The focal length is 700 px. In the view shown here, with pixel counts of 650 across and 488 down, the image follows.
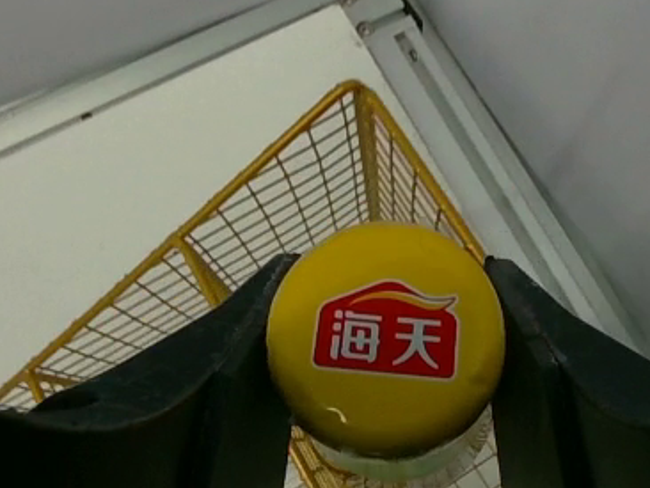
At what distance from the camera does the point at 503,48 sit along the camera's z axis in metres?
0.42

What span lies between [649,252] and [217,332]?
347mm

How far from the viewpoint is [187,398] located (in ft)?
0.25

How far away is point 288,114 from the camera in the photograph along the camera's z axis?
1.525 ft

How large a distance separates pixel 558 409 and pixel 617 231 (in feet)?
1.20

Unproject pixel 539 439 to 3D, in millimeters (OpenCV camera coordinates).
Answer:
(27, 24, 87)

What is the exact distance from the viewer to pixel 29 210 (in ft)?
1.52

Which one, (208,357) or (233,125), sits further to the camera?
(233,125)

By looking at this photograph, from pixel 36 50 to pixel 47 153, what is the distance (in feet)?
0.22

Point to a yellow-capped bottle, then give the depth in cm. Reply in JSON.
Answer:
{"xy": [386, 332], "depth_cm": 9.9}

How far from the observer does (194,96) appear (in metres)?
0.48

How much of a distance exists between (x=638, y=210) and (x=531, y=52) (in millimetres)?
110

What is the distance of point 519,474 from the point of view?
4.14 inches

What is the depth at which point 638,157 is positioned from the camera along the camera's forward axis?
13.66 inches

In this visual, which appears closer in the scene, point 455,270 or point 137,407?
point 137,407

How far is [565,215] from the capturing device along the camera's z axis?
0.46 meters

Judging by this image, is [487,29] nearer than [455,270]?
No

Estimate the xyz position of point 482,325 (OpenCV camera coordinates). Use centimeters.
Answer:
(2.2, 1.2, 10.0)
